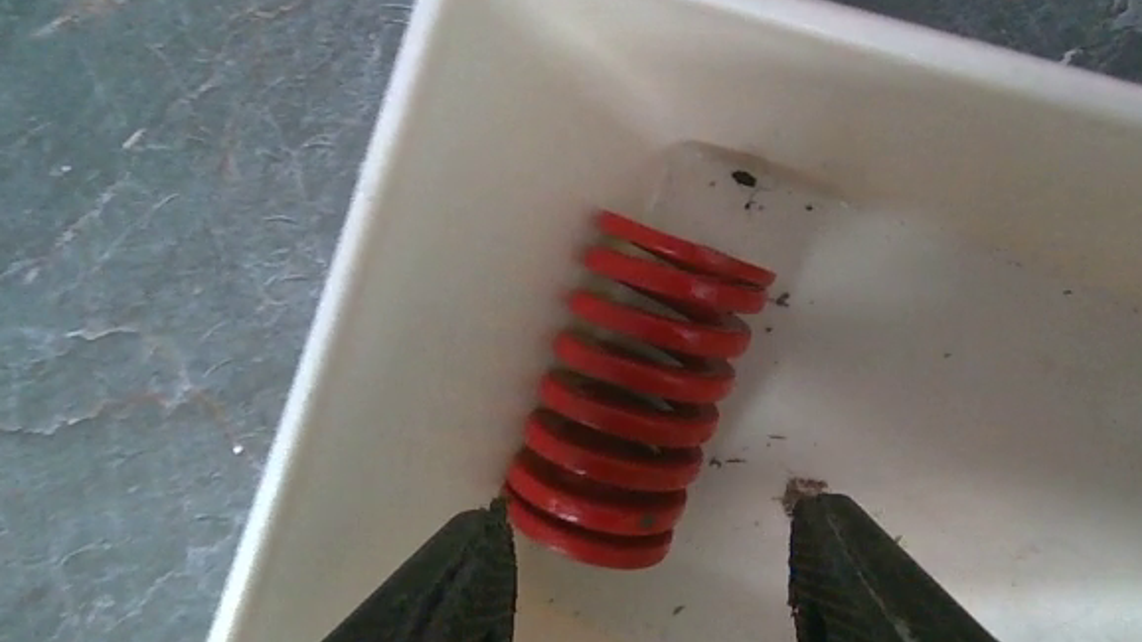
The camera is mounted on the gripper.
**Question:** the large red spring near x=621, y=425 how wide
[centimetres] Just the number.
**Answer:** 2.7

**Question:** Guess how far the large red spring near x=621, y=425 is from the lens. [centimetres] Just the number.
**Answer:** 11.3

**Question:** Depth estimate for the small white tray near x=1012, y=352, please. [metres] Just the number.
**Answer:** 0.123

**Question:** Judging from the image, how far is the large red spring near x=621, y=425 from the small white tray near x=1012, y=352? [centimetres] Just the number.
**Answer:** 6.5

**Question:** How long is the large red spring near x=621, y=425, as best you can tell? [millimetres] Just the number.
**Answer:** 50

